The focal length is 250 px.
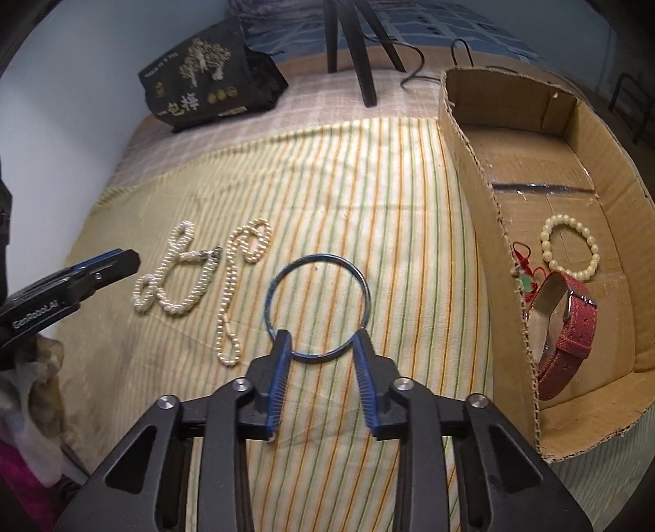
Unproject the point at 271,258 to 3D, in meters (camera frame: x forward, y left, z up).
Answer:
(0.184, 0.037, 0.010)

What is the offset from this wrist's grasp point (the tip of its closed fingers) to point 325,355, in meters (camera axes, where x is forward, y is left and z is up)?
(0.017, -0.001, -0.014)

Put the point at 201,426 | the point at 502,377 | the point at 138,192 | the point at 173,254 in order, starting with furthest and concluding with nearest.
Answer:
the point at 138,192
the point at 173,254
the point at 502,377
the point at 201,426

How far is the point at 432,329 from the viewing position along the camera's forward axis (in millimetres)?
137

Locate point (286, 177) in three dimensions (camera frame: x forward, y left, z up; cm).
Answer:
(21.2, 3.2, 8.4)

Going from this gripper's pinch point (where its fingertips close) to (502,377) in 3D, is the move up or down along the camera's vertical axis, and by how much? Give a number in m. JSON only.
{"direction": "down", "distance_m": 0.018}

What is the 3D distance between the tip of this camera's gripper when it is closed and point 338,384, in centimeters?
3.4

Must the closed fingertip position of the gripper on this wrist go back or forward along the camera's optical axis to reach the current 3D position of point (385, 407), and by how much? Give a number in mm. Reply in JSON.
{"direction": "back", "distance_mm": 57}

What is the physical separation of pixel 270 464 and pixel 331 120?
31.1cm

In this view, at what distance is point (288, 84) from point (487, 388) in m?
0.424

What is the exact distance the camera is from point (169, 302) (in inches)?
7.84

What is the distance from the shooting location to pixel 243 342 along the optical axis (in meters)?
0.165

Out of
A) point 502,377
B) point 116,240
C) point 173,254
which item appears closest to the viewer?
point 502,377

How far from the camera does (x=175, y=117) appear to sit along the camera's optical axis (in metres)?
0.305

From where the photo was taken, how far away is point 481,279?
0.451 feet

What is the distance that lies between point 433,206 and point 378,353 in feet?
0.356

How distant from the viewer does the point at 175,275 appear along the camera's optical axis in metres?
0.209

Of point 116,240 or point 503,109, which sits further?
point 116,240

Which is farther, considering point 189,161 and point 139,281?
point 189,161

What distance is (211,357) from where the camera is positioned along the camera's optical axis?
0.551 ft

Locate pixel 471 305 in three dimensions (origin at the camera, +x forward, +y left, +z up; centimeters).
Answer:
(13.4, -9.1, -2.0)

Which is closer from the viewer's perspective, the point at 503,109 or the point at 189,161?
the point at 503,109

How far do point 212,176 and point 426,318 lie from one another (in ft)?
0.826

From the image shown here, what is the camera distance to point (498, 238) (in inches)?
3.63

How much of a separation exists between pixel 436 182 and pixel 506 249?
0.106m

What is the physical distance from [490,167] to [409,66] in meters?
0.237

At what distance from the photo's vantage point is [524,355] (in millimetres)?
70
